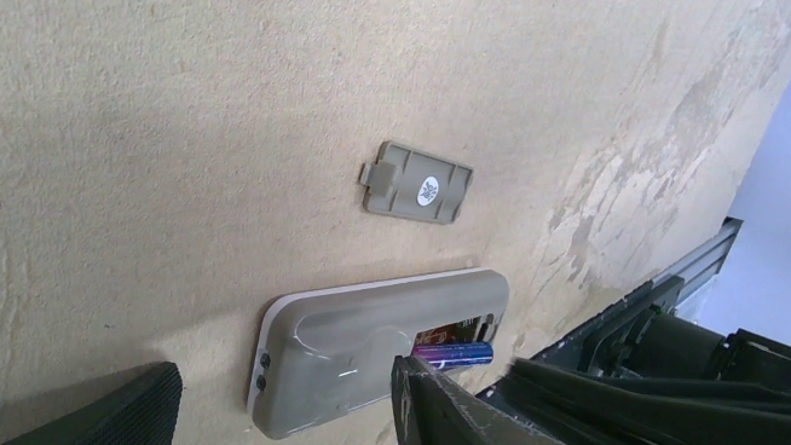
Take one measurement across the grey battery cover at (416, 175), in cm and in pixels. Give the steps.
Physical size ≈ 2.4 cm
Edge pixels: (402, 217), (424, 152)
Apparent size = √((424 − 402)² + (217 − 152)²) = 69 px
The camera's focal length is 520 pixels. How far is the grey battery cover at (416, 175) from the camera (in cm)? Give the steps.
Distance = focal length × physical size ÷ apparent size = 520 × 2.4 ÷ 69 = 18.1 cm
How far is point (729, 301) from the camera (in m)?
0.66
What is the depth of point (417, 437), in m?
0.14
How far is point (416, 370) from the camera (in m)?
0.15
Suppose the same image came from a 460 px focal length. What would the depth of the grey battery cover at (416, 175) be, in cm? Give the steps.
Distance = focal length × physical size ÷ apparent size = 460 × 2.4 ÷ 69 = 16.0 cm
